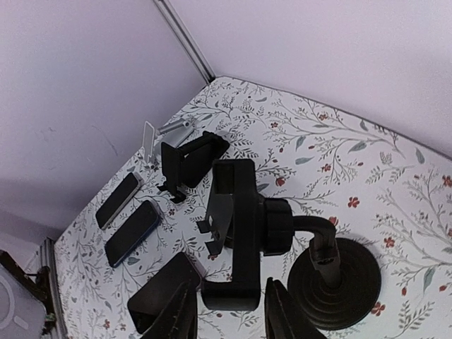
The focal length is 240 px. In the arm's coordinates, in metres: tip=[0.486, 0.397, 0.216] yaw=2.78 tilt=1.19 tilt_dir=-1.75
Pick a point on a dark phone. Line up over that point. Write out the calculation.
Dark phone: pixel (146, 304)
Spot straight below the gripper: (230, 291)
Gap right in the image ≈ -0.236 m
Gap up in the image ≈ 0.031 m (measured in the arm's xy plane; from this camera angle, the point appears below the landing spot)
Image right, in the arm's axes = (cos(yaw), sin(yaw)) = (cos(2.78), sin(2.78)) = (-0.935, 0.354)
Image up, in the arm's axes = (-sin(yaw), cos(yaw)) = (-0.354, -0.935)
Move = gap right × image right + gap up × image up = -0.236 × (-0.935, 0.354) + 0.031 × (-0.354, -0.935) = (0.210, -0.113) m
Target = tip + move = (0.486, 0.397) + (0.210, -0.113) = (0.696, 0.284) m
Length of the move = √(0.210² + (-0.113)²) = 0.238 m
Lined up before moving (within 0.02 m)? 0.238 ≥ 0.02, so no
